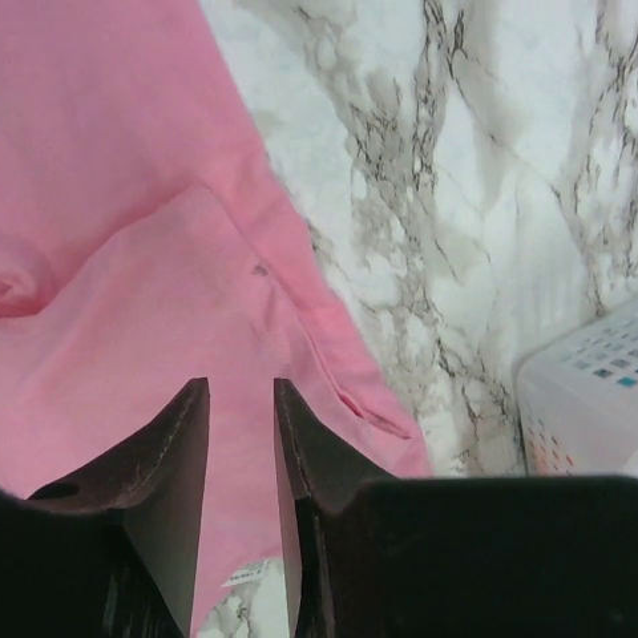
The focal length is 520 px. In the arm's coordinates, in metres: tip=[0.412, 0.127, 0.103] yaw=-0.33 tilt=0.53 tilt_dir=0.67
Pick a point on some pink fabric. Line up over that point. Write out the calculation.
Pink fabric: pixel (69, 238)
Where the gripper would land: (186, 289)
Error right in the image ≈ -0.044 m
Error up in the image ≈ 0.026 m
Image right, in the arm's axes = (cos(yaw), sin(yaw)) = (cos(-0.33), sin(-0.33)) = (0.946, -0.324)
Image up, in the arm's axes = (-sin(yaw), cos(yaw)) = (0.324, 0.946)
Move = error right × image right + error up × image up = -0.044 × (0.946, -0.324) + 0.026 × (0.324, 0.946) = (-0.033, 0.039) m
New position = tip + move = (0.412, 0.127) + (-0.033, 0.039) = (0.379, 0.166) m
Distance to move = √((-0.033)² + 0.039²) = 0.051 m
Already lined up (within 0.02 m)? 0.051 ≥ 0.02, so no
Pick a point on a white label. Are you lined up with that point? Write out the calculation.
White label: pixel (250, 572)
Where the gripper would land: (186, 289)
Error right in the image ≈ 0.026 m
Error up in the image ≈ -0.186 m
Image right, in the arm's axes = (cos(yaw), sin(yaw)) = (cos(-0.33), sin(-0.33)) = (0.946, -0.324)
Image up, in the arm's axes = (-sin(yaw), cos(yaw)) = (0.324, 0.946)
Move = error right × image right + error up × image up = 0.026 × (0.946, -0.324) + (-0.186) × (0.324, 0.946) = (-0.036, -0.184) m
New position = tip + move = (0.412, 0.127) + (-0.036, -0.184) = (0.376, -0.057) m
Distance to move = √((-0.036)² + (-0.184)²) = 0.187 m
Lined up (within 0.02 m)? 0.187 ≥ 0.02, so no
